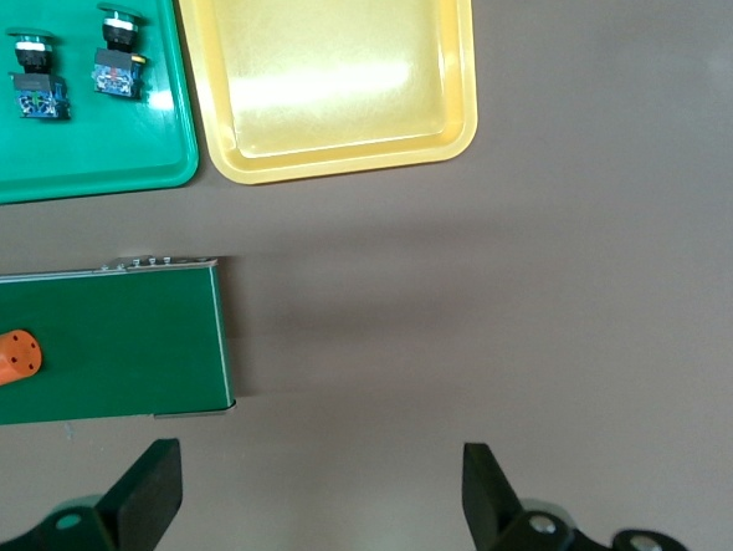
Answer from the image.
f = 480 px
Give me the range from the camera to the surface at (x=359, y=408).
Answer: roughly 57.4 cm
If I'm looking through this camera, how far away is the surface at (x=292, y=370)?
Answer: roughly 55.6 cm
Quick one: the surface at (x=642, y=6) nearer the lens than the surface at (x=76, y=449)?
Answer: yes
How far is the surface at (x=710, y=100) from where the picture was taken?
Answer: roughly 50.8 cm
